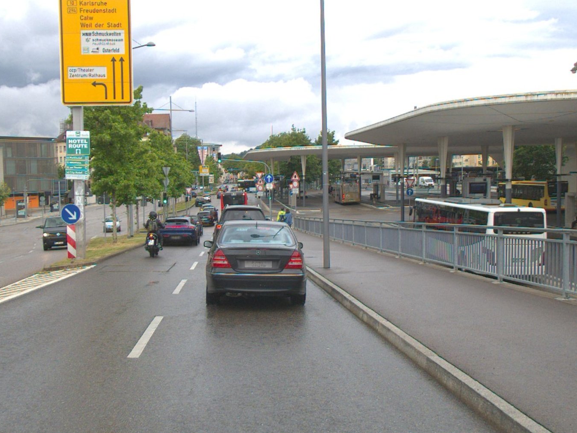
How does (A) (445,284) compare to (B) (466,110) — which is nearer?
(A) (445,284)

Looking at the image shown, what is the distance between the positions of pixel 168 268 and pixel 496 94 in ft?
63.8

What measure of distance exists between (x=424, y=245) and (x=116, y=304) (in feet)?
29.6

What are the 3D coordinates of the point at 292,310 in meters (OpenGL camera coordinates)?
(0.06, -1.45, -11.23)

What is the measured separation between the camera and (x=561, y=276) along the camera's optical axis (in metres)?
10.8

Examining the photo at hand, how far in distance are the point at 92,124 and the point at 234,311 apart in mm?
23232

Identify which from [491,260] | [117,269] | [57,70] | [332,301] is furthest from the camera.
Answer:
[57,70]

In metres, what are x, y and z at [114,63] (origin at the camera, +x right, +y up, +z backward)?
(-5.63, 4.73, -22.20)

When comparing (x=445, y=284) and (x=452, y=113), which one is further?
(x=452, y=113)

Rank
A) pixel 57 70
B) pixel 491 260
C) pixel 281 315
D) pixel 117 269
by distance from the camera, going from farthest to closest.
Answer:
1. pixel 57 70
2. pixel 117 269
3. pixel 491 260
4. pixel 281 315

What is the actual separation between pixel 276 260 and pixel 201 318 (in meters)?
1.48

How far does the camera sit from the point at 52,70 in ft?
71.5

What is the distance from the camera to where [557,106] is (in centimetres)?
3167

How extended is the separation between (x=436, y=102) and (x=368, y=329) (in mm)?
27813

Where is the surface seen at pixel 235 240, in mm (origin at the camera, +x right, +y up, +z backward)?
(-855, -374, -11222)

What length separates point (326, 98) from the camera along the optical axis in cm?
1743

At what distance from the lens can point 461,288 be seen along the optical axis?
1215 centimetres

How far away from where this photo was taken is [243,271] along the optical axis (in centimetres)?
1070

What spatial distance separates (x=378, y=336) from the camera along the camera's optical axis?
8.86m

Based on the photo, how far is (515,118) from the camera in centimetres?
3414

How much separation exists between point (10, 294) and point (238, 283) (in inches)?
206

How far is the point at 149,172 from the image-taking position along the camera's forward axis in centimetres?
5019

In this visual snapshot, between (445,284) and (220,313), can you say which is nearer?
(220,313)
